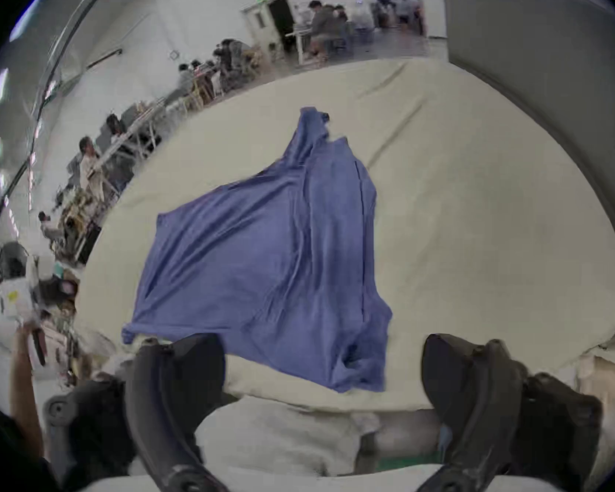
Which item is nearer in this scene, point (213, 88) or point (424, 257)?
point (424, 257)

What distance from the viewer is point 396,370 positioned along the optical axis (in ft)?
0.688

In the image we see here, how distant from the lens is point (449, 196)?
297 millimetres

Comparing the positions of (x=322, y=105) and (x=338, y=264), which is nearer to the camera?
(x=338, y=264)

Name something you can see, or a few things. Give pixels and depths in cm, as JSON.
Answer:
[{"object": "shirt", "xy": [265, 258], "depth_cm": 34.1}]

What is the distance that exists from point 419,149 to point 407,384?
425 millimetres

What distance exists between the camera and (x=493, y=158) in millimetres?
298

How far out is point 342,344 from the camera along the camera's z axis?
238 millimetres

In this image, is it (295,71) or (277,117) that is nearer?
(277,117)

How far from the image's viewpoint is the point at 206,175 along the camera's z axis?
1.888ft

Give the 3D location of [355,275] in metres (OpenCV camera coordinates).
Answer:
(0.065, 0.041, 0.282)

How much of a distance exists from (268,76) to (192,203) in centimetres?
450.4

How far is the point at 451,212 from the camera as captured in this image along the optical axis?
0.928 feet

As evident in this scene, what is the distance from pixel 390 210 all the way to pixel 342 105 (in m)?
0.454

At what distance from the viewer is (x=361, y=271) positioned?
0.282 m

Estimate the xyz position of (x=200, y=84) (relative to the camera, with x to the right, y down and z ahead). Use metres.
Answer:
(-2.523, -3.620, 3.449)

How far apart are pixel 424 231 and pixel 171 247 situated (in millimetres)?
533

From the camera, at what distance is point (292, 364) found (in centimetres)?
24.9
